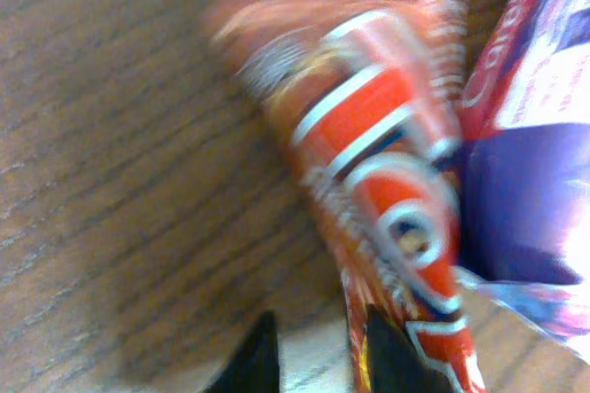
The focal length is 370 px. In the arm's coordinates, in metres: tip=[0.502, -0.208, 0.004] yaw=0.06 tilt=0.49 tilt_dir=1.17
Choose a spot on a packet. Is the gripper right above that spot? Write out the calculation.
Packet: pixel (571, 102)
Going straight down, the gripper lands at: (305, 332)
Error right in the picture ≈ 0.036 m
Error up in the picture ≈ 0.053 m
Picture right, in the arm's axes = (cos(yaw), sin(yaw)) = (cos(0.06), sin(0.06)) = (0.998, 0.060)
Picture up, in the arm's axes = (-sin(yaw), cos(yaw)) = (-0.060, 0.998)
Move = error right × picture right + error up × picture up = 0.036 × (0.998, 0.060) + 0.053 × (-0.060, 0.998) = (0.033, 0.055) m
New position = tip + move = (0.502, -0.208) + (0.033, 0.055) = (0.535, -0.153) m
Length of the move = √(0.033² + 0.055²) = 0.064 m
Lined up (within 0.02 m)? 0.064 ≥ 0.02, so no
